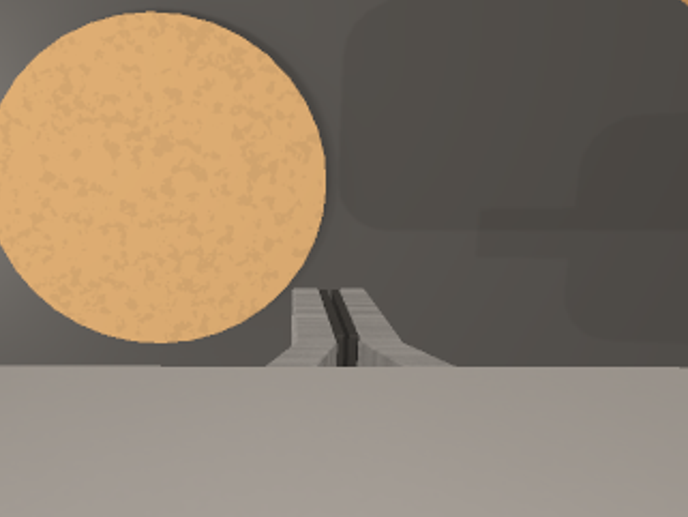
What's the distance from my viewpoint to the coaster near (155, 176)?
(1) 0.106 m
(2) 0.180 m
(3) 0.308 m
(4) 0.526 m
2

What's the distance from my viewpoint to the spot at (404, 252)?
(1) 0.525 m
(2) 0.209 m
(3) 0.331 m
(4) 0.831 m
2

What's the distance from my viewpoint to the spot at (316, 52)?
(1) 0.180 m
(2) 0.058 m
(3) 0.319 m
(4) 0.102 m
1

What's the distance from my viewpoint to the spot at (663, 69)?
(1) 0.100 m
(2) 0.049 m
(3) 0.203 m
(4) 0.413 m
3

